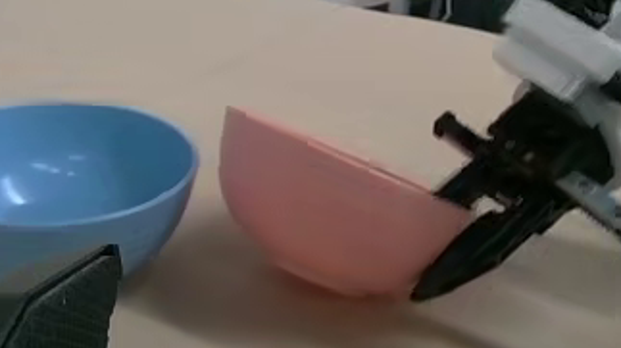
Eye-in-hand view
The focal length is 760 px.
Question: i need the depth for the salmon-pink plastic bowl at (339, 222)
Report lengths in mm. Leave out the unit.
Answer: 311

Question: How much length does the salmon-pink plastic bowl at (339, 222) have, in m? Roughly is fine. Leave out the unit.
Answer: 0.10

